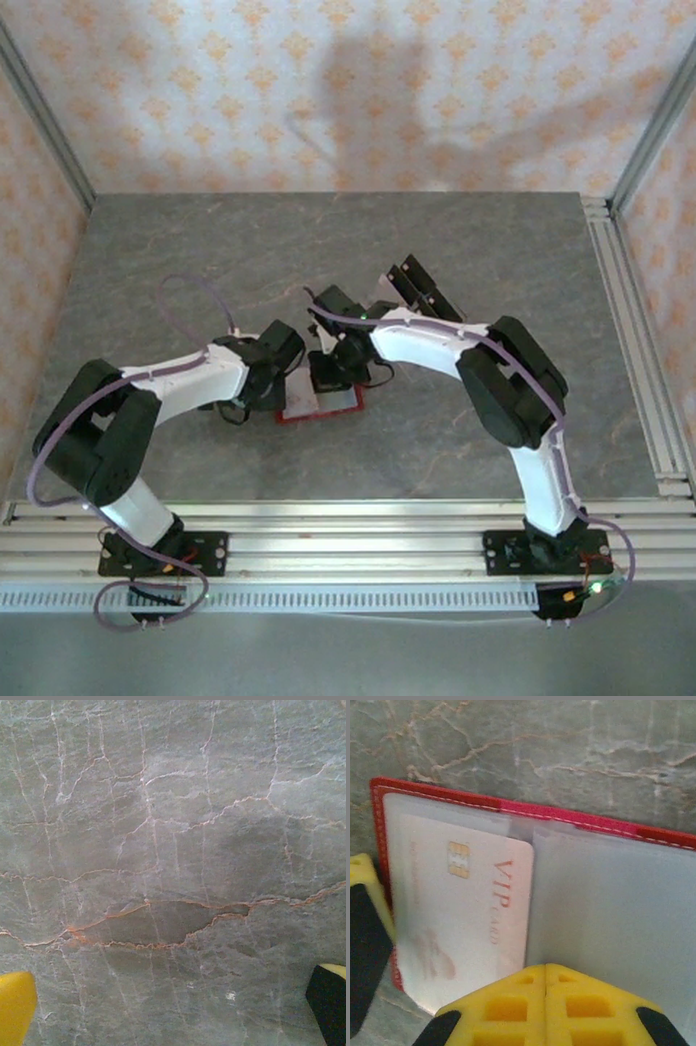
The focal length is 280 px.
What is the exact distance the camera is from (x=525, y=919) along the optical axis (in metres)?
0.098

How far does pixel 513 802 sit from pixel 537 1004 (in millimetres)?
60

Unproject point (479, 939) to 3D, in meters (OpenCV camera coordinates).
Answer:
(-0.016, 0.026, 0.111)

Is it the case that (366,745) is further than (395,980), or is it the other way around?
(395,980)

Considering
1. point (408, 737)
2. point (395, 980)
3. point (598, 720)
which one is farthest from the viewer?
point (395, 980)

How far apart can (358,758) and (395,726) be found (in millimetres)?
26

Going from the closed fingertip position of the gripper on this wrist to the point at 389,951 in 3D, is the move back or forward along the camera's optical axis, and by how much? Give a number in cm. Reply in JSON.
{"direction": "forward", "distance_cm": 2.8}

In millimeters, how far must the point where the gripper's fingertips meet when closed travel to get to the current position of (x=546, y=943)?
11

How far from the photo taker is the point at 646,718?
6.7cm

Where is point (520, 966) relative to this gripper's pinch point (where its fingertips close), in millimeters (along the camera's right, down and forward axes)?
(-9, 0, 12)

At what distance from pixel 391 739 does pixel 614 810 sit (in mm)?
88

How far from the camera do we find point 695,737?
0.207 ft

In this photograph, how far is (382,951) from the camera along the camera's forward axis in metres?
0.117

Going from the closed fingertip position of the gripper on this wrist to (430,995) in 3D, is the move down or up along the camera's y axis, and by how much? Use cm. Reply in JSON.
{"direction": "down", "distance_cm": 2.4}

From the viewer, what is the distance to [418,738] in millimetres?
103

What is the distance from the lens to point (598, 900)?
0.085 metres

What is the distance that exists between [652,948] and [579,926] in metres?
0.023

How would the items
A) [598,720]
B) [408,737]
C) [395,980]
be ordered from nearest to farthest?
[598,720] → [408,737] → [395,980]

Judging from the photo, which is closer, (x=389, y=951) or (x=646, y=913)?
(x=646, y=913)

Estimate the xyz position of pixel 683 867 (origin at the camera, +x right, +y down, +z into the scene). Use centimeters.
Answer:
(4.3, -0.1, 7.1)

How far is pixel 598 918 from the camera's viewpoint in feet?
0.283

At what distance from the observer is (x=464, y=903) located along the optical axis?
0.109 metres

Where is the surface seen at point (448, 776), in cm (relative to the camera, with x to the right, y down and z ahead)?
(-2.6, -3.4, 10.1)

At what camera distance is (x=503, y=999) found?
0.236 ft

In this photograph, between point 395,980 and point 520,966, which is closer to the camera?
point 520,966

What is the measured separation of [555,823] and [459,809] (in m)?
0.036

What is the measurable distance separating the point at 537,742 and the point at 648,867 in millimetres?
48
